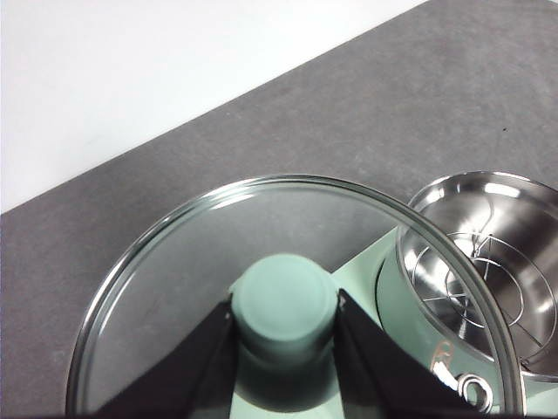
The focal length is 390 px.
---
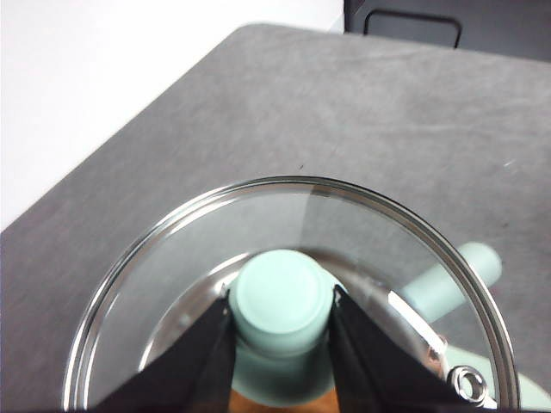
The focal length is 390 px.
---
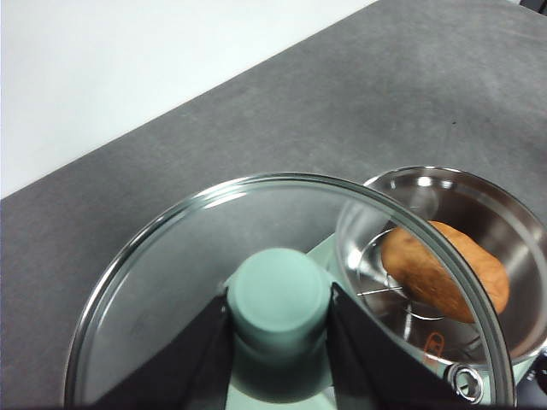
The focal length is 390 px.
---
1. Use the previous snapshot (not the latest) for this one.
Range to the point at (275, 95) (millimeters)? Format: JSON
{"value_mm": 632}
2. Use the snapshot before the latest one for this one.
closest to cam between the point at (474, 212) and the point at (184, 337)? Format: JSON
{"value": "point at (184, 337)"}
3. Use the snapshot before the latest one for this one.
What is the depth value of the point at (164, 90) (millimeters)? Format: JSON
{"value_mm": 657}
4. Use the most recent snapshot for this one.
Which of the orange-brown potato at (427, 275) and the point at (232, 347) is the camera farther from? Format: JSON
{"value": "orange-brown potato at (427, 275)"}
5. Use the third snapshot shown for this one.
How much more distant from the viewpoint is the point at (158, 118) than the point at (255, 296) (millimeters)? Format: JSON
{"value_mm": 446}
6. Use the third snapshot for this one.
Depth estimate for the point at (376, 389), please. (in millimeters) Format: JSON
{"value_mm": 73}
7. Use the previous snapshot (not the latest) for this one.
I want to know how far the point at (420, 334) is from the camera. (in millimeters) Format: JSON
{"value_mm": 150}
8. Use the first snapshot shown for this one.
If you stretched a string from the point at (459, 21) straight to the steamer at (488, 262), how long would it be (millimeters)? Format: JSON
{"value_mm": 525}
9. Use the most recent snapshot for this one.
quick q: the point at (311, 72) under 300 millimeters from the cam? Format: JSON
{"value": false}
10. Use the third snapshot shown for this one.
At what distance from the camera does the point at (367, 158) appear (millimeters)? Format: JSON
{"value_mm": 514}
